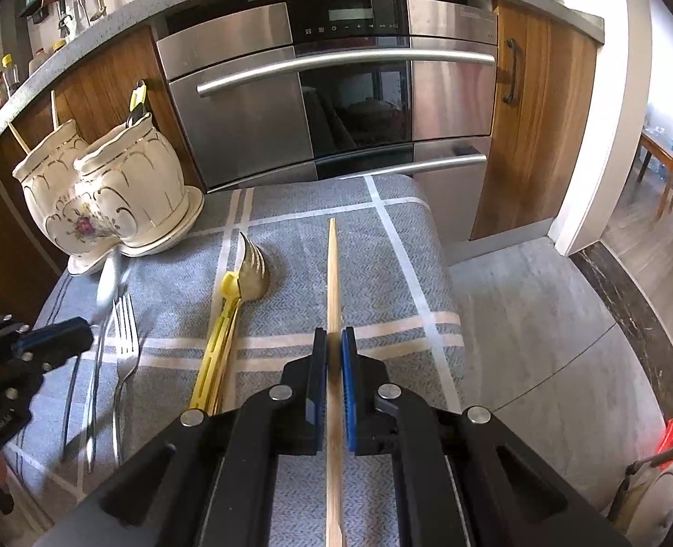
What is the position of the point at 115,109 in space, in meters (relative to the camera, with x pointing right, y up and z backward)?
(-0.352, 0.261, -0.292)

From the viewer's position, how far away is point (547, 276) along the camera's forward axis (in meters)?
0.751

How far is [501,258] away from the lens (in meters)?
0.822

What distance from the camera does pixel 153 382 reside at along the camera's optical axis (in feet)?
0.481

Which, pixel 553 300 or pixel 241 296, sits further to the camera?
pixel 553 300

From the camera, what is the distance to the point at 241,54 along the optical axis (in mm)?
308

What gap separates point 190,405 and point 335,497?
93mm

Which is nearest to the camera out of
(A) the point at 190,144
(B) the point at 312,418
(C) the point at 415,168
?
(B) the point at 312,418

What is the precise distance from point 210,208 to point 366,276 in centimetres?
17.9

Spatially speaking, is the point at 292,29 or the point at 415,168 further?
the point at 415,168

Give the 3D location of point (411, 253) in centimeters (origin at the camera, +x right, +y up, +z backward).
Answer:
(5.2, 1.4, -19.1)

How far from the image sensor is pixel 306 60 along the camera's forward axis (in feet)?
1.014

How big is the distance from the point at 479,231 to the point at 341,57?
0.599 meters

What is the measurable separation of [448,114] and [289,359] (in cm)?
52.5

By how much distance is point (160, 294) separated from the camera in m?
0.196

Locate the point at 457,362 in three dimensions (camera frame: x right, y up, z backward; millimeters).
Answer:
(66, -48, -139)

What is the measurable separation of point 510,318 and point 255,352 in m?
0.760

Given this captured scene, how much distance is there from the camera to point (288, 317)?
0.560 ft

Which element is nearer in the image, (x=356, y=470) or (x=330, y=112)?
(x=356, y=470)

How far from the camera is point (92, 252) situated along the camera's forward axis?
200 mm

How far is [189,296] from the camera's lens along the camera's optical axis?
7.53 inches

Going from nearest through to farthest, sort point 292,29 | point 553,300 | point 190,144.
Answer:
point 292,29 → point 190,144 → point 553,300

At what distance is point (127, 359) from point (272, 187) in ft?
0.674
